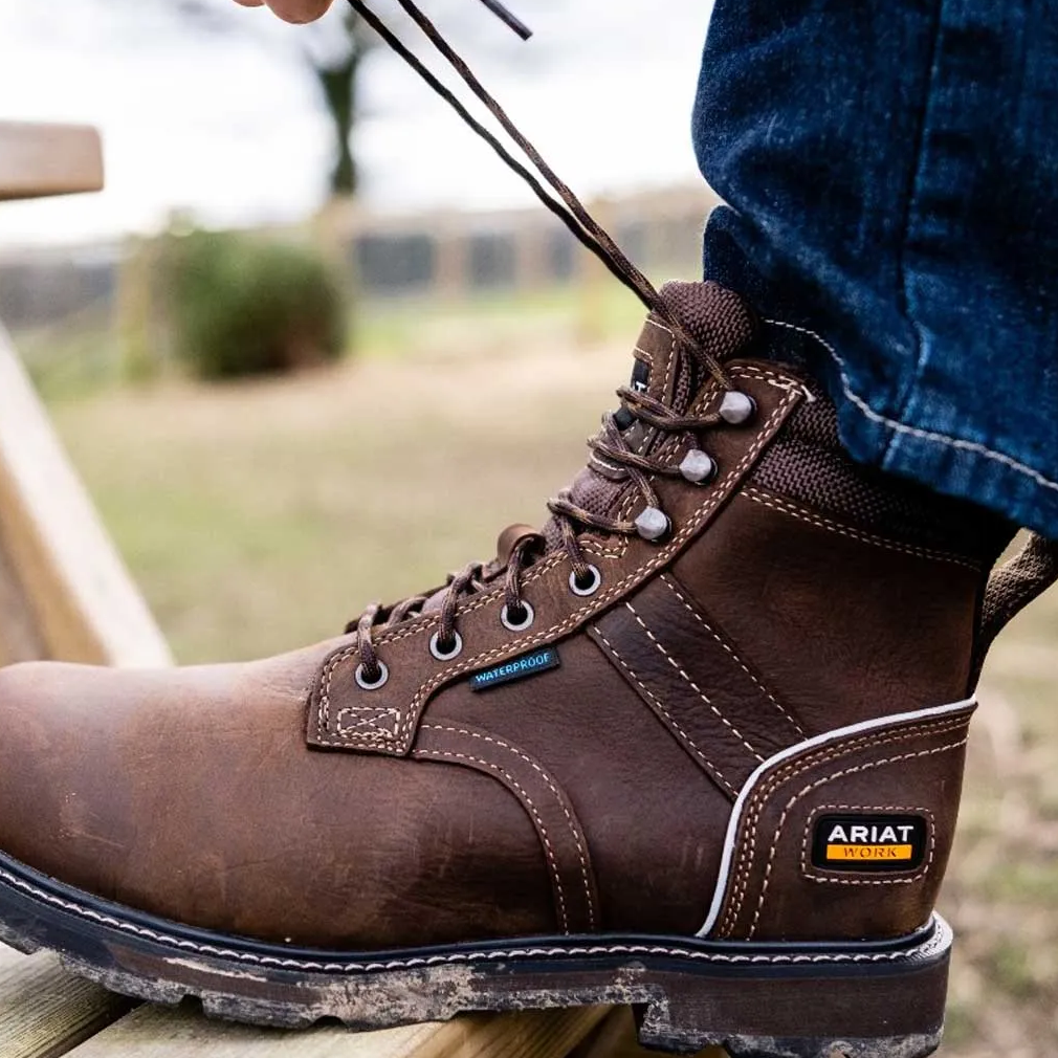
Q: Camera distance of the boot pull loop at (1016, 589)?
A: The boot pull loop at (1016, 589) is at a depth of 65.9cm.
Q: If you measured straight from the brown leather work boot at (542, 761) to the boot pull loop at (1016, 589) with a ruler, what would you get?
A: Taking depth into account, the brown leather work boot at (542, 761) and the boot pull loop at (1016, 589) are 15.2cm apart.
